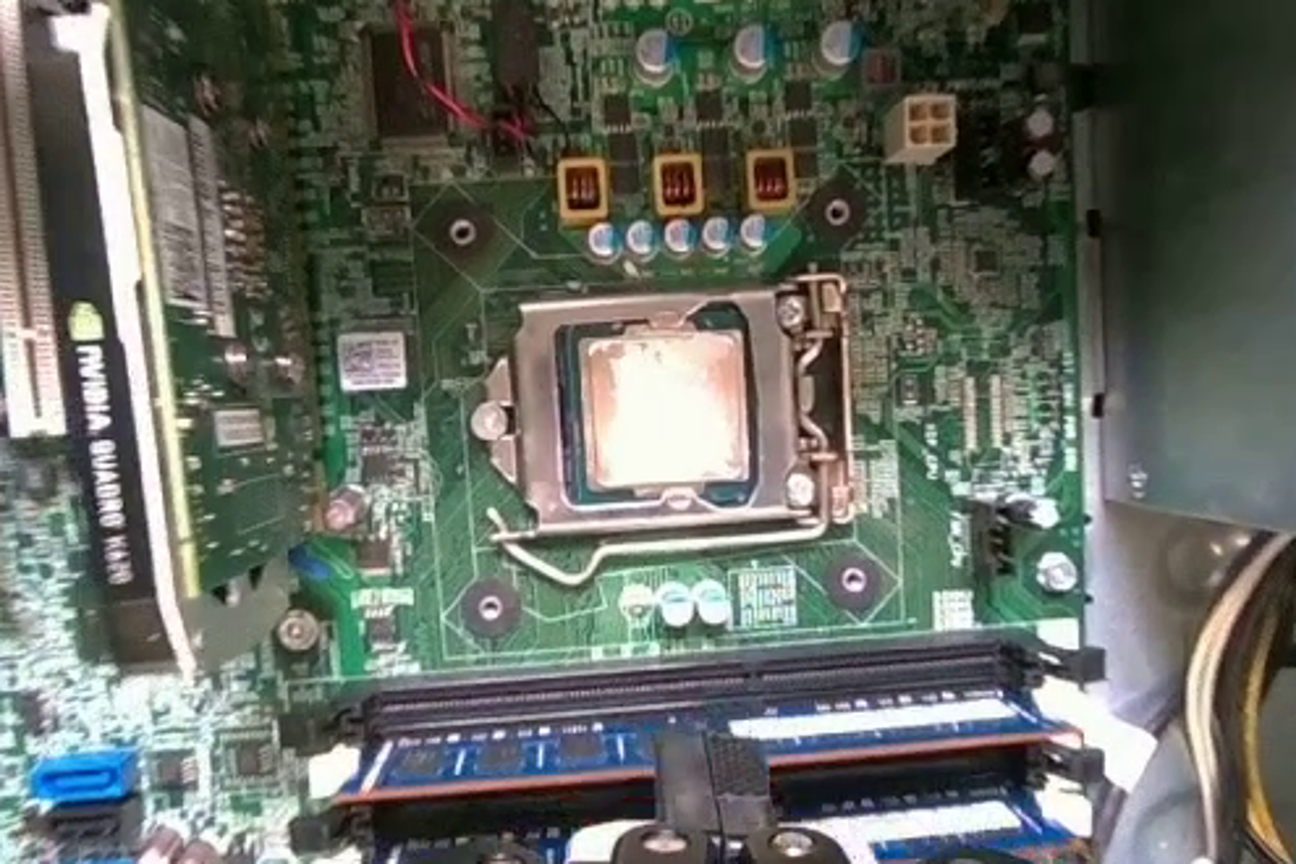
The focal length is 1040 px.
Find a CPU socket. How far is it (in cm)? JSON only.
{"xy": [637, 414], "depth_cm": 20.5}
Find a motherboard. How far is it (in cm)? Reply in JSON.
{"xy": [404, 270], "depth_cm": 20.5}
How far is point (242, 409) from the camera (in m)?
0.16
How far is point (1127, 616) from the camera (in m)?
0.23
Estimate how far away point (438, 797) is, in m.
0.20
